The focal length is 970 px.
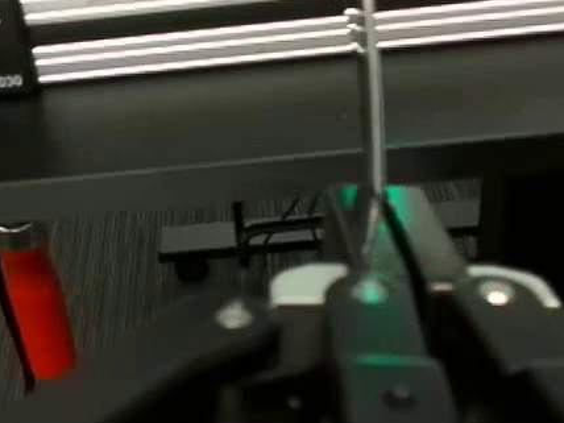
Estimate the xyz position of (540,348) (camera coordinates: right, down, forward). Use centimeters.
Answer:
(3.0, 1.6, 11.8)

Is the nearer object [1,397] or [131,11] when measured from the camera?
[131,11]

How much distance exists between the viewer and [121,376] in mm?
109

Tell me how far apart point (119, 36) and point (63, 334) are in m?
0.167

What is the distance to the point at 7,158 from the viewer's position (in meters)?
0.295

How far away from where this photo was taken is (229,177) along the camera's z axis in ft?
0.946

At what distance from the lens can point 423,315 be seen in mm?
137

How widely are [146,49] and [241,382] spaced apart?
217 millimetres

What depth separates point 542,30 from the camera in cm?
32.8

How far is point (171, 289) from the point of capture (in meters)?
1.482

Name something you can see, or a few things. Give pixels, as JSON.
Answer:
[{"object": "utensil", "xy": [369, 83]}]

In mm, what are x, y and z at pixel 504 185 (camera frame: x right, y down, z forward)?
(97, -12, 437)

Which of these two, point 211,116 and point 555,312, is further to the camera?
point 211,116

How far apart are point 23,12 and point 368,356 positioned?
23.2 centimetres

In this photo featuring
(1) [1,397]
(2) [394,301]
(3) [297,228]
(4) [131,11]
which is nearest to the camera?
(2) [394,301]

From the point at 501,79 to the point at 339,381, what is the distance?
226mm

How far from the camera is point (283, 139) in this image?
0.293 metres

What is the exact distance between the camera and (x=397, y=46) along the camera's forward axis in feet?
1.074
